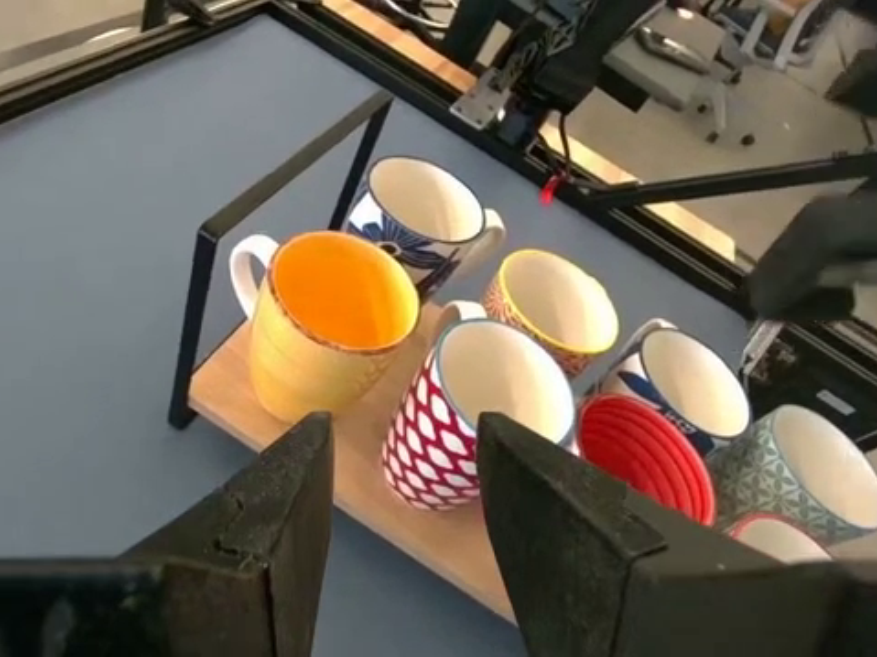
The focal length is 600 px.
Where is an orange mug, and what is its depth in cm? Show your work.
Location: (334, 306)
Edges: (314, 232), (348, 404)
Size in the image = sqrt((348 - 314)^2 + (404 - 232)^2) = 175 px
Physical size ≈ 9.9 cm
Distance from the camera = focal length * physical size / size in the image = 600 * 9.9 / 175 = 33.9 cm
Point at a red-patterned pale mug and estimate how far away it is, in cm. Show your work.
Location: (487, 370)
Edges: (383, 455), (552, 360)
Size in the image = sqrt((552 - 383)^2 + (455 - 360)^2) = 194 px
Physical size ≈ 11.5 cm
Distance from the camera = focal length * physical size / size in the image = 600 * 11.5 / 194 = 35.6 cm
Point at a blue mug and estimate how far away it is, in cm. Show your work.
Location: (671, 372)
Edges: (623, 348), (746, 427)
Size in the image = sqrt((746 - 623)^2 + (427 - 348)^2) = 146 px
Physical size ≈ 8.8 cm
Distance from the camera = focal length * physical size / size in the image = 600 * 8.8 / 146 = 36.2 cm
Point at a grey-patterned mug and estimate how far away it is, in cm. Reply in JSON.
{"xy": [793, 473], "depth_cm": 34.2}
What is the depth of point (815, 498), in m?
0.337
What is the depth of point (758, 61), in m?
3.805
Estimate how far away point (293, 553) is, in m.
0.070
